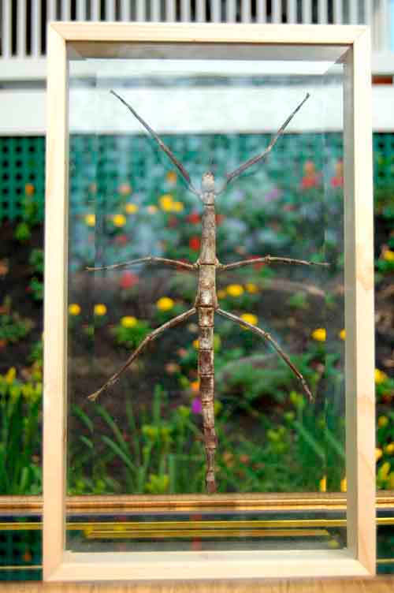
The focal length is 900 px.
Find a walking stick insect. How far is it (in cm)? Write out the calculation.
Location: (207, 289)
Opposite edges: (207, 491), (210, 173)
Size in pixels = √((210 - 207)² + (491 - 173)²) = 318 px
True size ≈ 19.6 cm
Distance from the camera = focal length · true size / size in pixels = 900 · 19.6 / 318 = 55.5 cm
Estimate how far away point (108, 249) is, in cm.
54.5
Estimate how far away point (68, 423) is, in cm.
53.0
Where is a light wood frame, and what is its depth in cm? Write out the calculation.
Location: (354, 318)
Opposite edges: (217, 575), (221, 27)
Size in pixels = √((221 - 217)² + (575 - 27)²) = 548 px
True size ≈ 31.9 cm
Distance from the camera = focal length · true size / size in pixels = 900 · 31.9 / 548 = 52.4 cm
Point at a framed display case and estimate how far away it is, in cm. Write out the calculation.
Location: (264, 271)
Opposite edges: (209, 27), (209, 575)
Size in pixels = 575 - 27 = 548 px
True size ≈ 33.2 cm
Distance from the camera = focal length · true size / size in pixels = 900 · 33.2 / 548 = 54.5 cm
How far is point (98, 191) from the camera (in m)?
0.544
